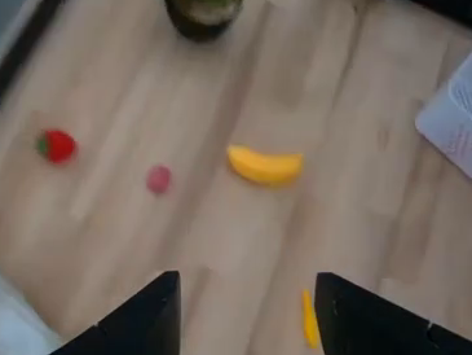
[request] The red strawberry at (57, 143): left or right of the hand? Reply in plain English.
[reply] Relative to the gripper, the red strawberry at (57, 143) is on the left.
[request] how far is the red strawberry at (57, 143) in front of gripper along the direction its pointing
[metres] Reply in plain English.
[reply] To be level with the red strawberry at (57, 143), the gripper must still advance 0.380 metres.
